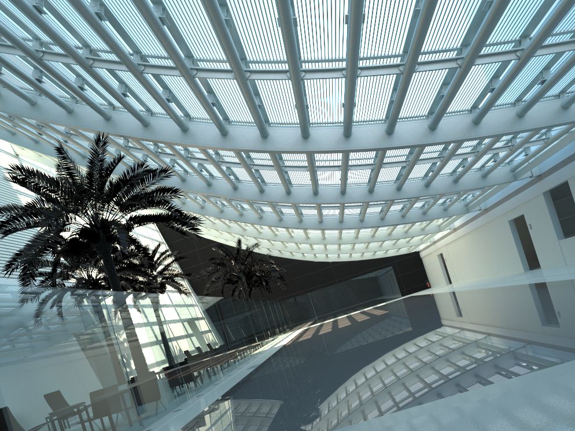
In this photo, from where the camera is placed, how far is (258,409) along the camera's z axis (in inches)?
284

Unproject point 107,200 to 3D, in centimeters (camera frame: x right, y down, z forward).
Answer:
(-414, -32, 1188)

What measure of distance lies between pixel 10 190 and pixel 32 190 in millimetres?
12305

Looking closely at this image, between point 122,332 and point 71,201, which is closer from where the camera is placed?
point 122,332

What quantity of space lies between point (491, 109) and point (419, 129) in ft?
5.50

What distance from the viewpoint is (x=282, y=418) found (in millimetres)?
5961

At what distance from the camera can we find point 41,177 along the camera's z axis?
1189 cm

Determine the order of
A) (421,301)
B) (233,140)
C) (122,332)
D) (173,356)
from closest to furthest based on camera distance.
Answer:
1. (122,332)
2. (173,356)
3. (233,140)
4. (421,301)

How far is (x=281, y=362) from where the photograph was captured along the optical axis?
46.9 ft

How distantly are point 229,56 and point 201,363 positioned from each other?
26.7 ft

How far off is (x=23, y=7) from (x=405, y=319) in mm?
12649

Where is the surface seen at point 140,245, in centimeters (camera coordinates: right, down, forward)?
(-422, 86, 1463)

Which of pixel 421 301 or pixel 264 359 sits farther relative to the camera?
pixel 421 301

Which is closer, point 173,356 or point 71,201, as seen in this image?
point 173,356

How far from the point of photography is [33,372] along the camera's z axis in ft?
20.5

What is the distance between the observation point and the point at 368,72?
30.2 feet

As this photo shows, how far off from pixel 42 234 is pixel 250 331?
1209cm

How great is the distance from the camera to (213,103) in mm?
10948

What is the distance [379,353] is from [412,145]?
4.97 m

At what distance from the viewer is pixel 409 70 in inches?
351

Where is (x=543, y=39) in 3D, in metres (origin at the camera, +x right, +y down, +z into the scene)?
(3.89, -2.62, 8.29)

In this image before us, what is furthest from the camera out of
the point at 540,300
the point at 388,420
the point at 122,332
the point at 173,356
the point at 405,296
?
the point at 405,296

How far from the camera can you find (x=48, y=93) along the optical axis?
11809 millimetres
